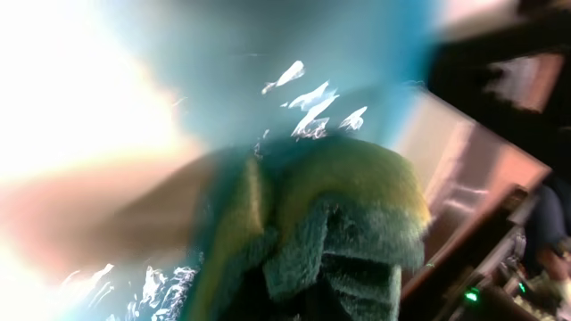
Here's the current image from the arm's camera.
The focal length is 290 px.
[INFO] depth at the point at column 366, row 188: 77 millimeters
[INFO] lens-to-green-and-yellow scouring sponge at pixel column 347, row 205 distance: 75 millimeters
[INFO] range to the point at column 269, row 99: 76 millimeters
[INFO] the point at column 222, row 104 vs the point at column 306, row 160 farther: the point at column 306, row 160
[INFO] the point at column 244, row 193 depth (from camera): 82 millimeters
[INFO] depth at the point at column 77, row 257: 66 millimeters
